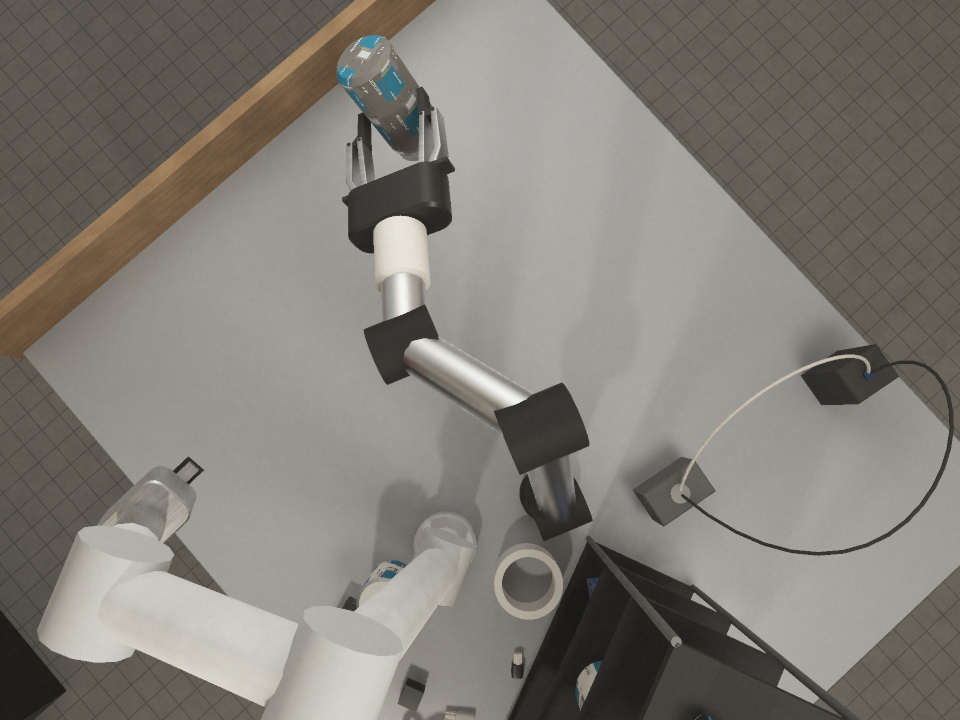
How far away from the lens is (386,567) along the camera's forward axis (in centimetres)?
101.0

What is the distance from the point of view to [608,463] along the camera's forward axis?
1.074m

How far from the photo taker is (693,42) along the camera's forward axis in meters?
1.897

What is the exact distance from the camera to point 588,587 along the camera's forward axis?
3.417ft

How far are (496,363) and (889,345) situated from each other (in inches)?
50.04

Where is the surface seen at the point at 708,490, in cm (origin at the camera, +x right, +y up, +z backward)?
(31.9, -18.2, -100.1)

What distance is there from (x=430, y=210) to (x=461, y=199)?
361mm

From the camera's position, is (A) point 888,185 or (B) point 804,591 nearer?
(B) point 804,591

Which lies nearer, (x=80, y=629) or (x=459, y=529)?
(x=80, y=629)

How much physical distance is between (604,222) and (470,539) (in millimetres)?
517

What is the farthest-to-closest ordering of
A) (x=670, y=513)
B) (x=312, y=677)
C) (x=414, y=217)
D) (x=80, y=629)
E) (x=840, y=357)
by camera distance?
(x=670, y=513) > (x=840, y=357) > (x=414, y=217) > (x=80, y=629) > (x=312, y=677)

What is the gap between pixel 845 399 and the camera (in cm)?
99.7

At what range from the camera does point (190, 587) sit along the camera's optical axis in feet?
1.659

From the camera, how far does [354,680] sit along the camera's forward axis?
0.431 meters

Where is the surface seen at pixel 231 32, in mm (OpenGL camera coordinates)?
(-660, 869, -1902)

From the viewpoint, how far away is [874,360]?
97.4 cm

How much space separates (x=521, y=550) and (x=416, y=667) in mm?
239

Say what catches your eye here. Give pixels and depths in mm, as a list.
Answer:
- plug [458, 715]: 1037 mm
- block [411, 694]: 1022 mm
